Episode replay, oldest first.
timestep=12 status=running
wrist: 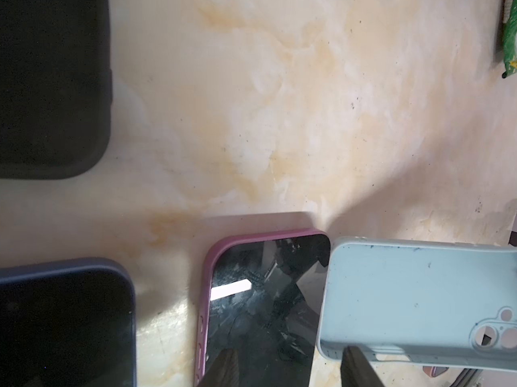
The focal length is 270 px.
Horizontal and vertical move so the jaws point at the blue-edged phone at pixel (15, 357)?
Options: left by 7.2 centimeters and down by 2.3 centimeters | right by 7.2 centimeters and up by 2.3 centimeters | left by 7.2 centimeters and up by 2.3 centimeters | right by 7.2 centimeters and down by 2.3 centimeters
left by 7.2 centimeters and up by 2.3 centimeters
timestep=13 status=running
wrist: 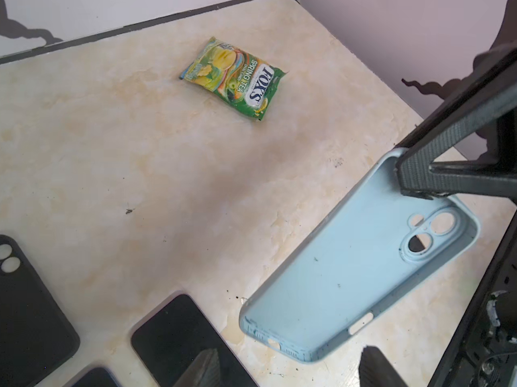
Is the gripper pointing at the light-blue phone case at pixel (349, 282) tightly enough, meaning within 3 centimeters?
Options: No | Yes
No
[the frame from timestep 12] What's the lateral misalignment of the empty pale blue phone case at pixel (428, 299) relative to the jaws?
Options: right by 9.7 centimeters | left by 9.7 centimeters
right by 9.7 centimeters
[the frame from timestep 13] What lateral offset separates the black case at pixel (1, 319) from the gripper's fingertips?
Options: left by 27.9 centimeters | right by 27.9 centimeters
left by 27.9 centimeters
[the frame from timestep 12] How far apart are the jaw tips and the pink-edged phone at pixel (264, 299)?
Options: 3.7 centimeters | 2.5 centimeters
3.7 centimeters
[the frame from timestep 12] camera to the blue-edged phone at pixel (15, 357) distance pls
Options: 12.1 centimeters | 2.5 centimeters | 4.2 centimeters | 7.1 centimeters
7.1 centimeters
